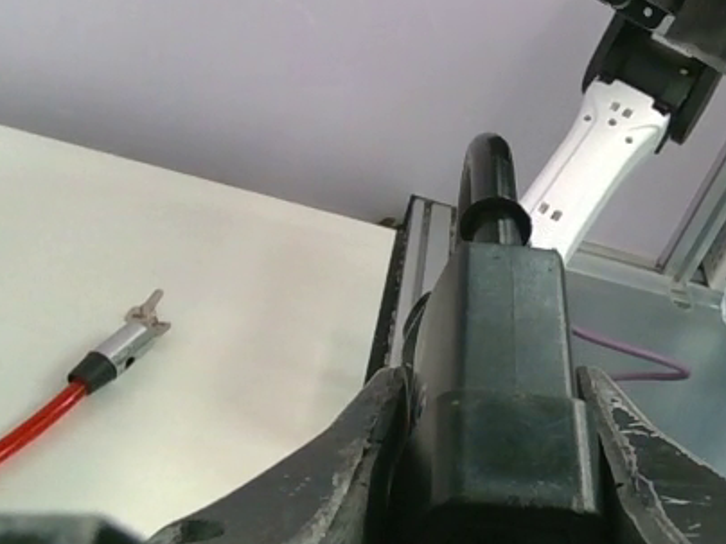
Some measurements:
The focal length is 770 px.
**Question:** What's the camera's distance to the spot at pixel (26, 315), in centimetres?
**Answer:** 60.7 centimetres.

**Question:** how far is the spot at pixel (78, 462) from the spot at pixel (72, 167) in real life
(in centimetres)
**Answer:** 32.7 centimetres.

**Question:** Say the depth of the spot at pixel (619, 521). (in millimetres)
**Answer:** 72 millimetres.

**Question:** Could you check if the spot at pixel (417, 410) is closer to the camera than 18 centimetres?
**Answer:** Yes.

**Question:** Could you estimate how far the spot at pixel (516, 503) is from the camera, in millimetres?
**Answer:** 83 millimetres.

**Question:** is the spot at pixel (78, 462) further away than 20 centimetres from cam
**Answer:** Yes.

